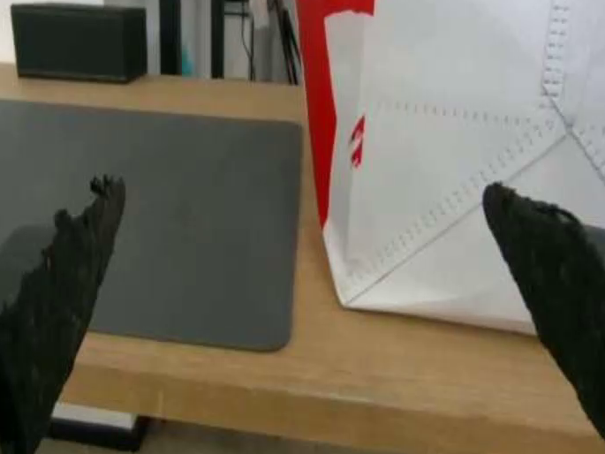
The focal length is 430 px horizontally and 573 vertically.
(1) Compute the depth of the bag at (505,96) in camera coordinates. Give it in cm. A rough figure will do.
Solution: It's roughly 23 cm from the lens.
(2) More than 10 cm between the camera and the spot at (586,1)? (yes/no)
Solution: yes
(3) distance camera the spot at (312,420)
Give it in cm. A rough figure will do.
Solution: About 25 cm from the camera.
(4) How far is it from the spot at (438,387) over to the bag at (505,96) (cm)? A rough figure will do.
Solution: Around 12 cm.
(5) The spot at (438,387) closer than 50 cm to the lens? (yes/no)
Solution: yes
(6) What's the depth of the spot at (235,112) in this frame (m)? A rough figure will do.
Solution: Depth: 0.67 m.
